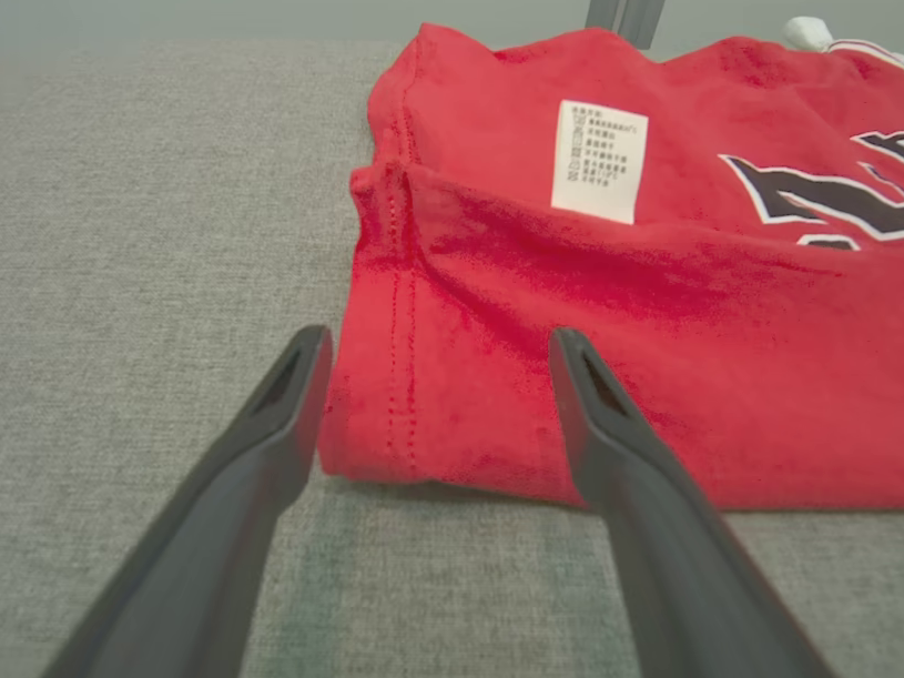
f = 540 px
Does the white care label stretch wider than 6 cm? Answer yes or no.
No.
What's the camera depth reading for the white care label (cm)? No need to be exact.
15
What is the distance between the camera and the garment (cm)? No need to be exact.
16
